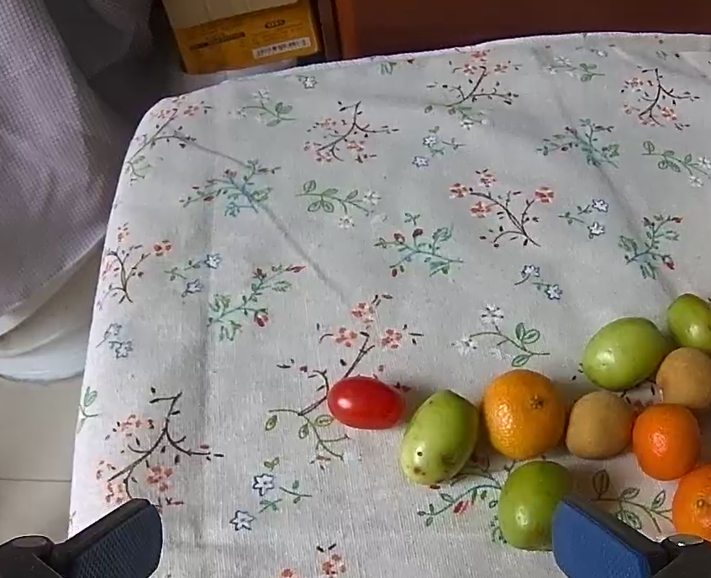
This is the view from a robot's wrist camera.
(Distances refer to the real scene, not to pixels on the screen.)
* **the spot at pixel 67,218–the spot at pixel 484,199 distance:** 40.4 centimetres
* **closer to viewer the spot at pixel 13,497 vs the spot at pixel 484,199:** the spot at pixel 484,199
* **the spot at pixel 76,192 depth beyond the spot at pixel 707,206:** 22.4 centimetres
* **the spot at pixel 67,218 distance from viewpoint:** 54.7 centimetres
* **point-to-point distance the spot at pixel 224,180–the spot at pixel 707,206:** 27.4 centimetres
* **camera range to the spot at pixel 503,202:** 32.3 centimetres
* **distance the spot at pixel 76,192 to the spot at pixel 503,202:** 39.8 centimetres
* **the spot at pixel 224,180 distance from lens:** 35.2 centimetres
